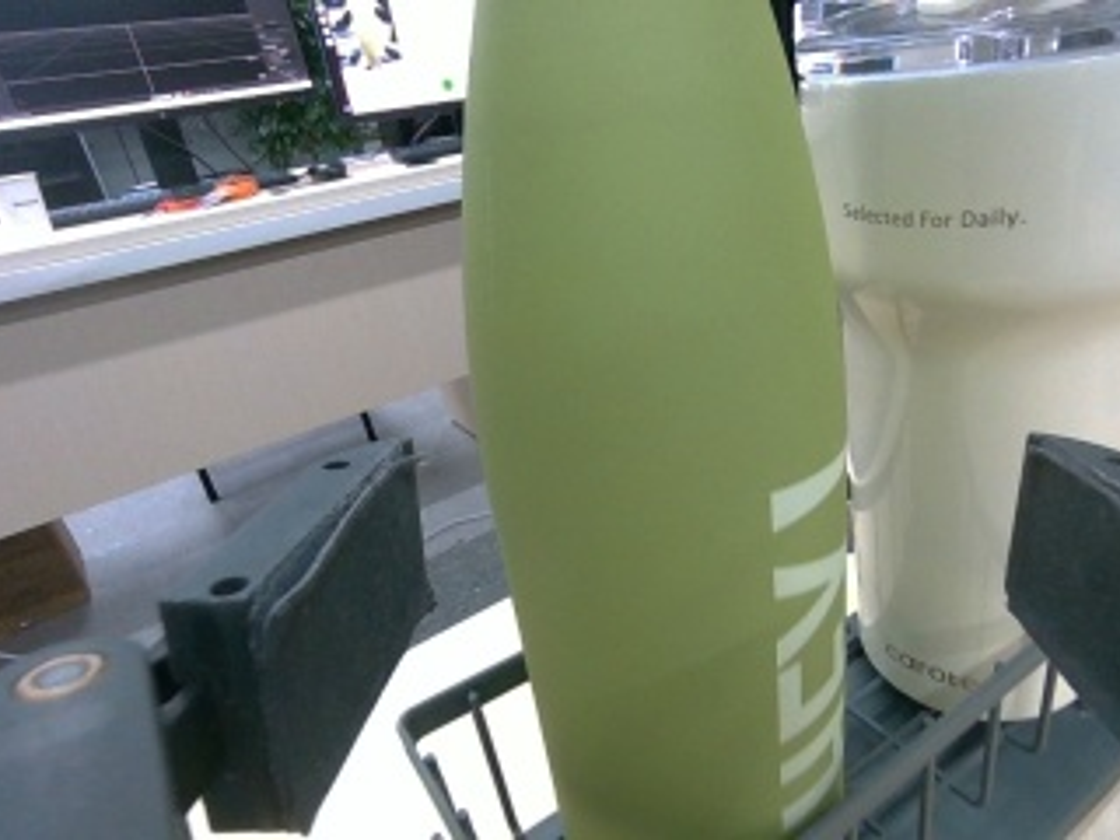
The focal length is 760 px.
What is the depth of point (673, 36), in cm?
9.9
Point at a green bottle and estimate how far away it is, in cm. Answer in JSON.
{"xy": [652, 400], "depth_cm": 11.1}
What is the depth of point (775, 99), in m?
0.110
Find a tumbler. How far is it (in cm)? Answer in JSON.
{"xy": [1006, 351], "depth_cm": 17.9}
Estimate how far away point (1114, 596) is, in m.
0.081
